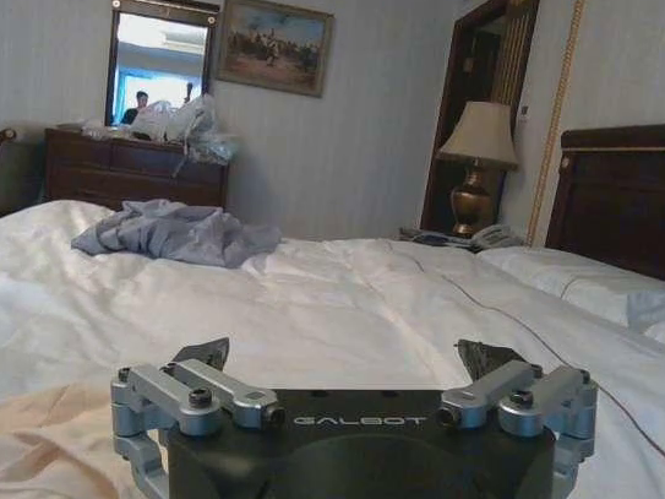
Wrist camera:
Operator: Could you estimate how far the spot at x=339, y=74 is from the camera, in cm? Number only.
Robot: 367.0
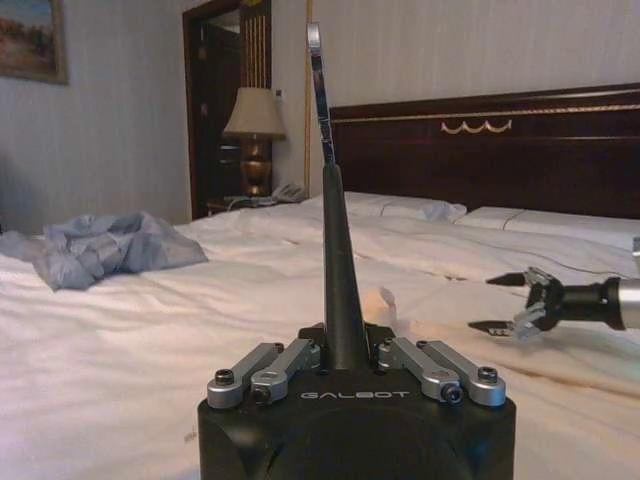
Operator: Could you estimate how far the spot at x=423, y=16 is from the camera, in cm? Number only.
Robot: 205.1
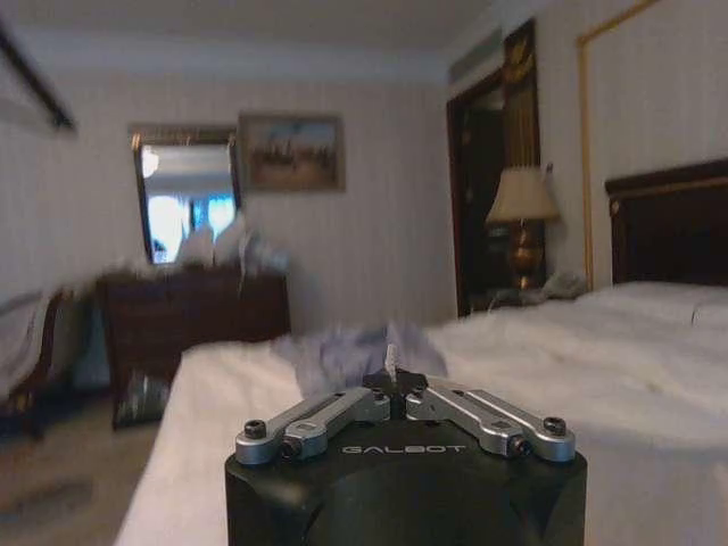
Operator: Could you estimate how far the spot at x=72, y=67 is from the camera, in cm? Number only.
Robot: 305.3
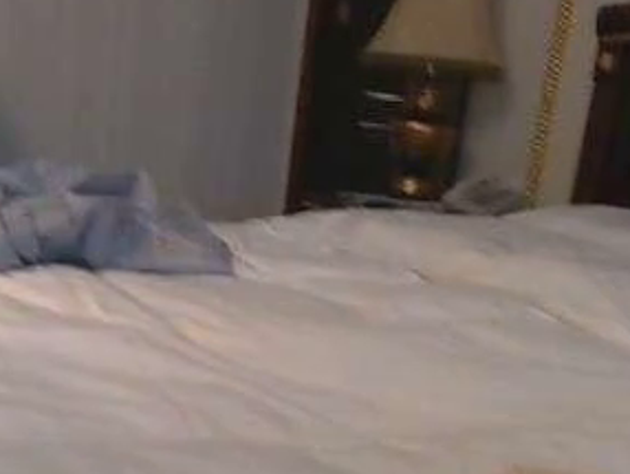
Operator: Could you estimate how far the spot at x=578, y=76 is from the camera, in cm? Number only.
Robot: 269.7
